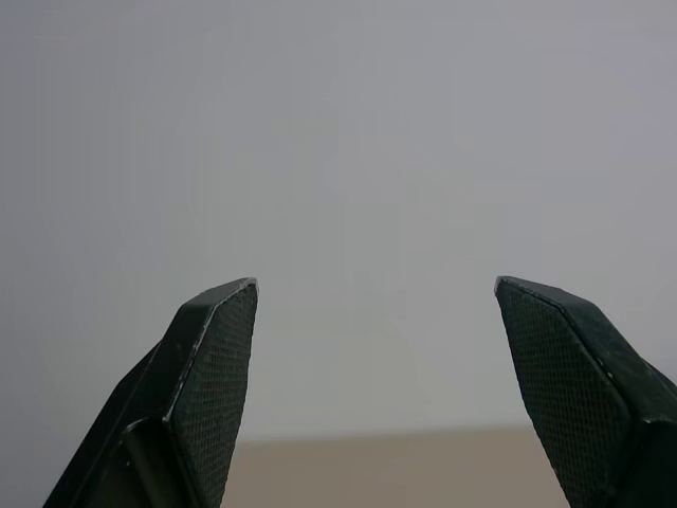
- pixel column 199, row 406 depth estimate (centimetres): 6.6
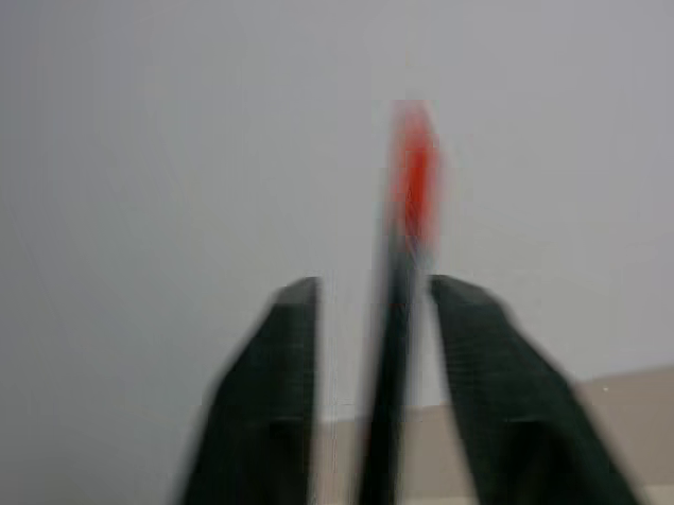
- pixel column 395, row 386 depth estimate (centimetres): 9.0
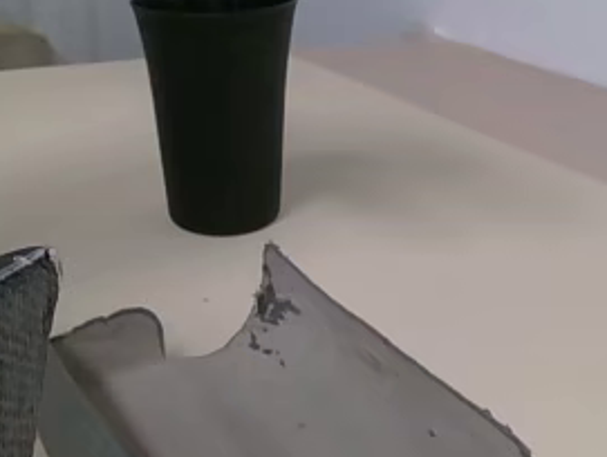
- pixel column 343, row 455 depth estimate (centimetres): 31.3
